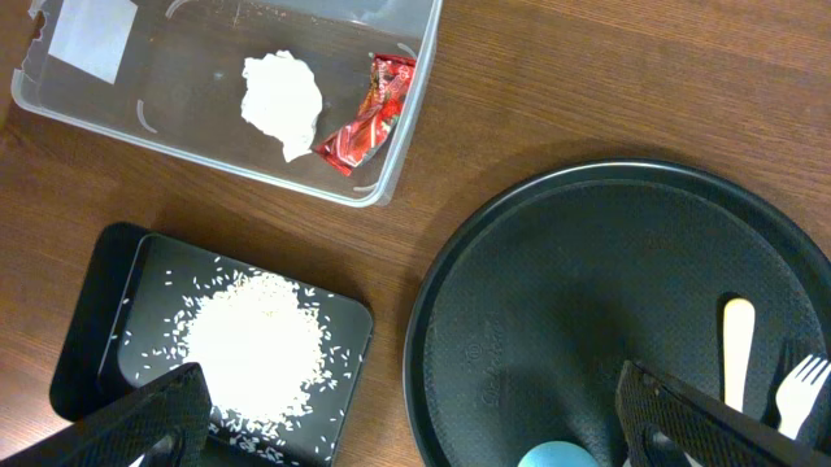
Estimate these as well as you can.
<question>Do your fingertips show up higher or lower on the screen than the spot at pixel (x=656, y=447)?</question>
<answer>higher</answer>
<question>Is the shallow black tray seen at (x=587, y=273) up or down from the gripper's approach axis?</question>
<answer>down</answer>
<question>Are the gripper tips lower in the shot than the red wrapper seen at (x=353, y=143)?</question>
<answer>yes</answer>
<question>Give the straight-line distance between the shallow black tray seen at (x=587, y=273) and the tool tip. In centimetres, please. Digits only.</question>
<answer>31.4</answer>
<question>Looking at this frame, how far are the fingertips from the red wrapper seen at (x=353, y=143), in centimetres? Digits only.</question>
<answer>30.8</answer>
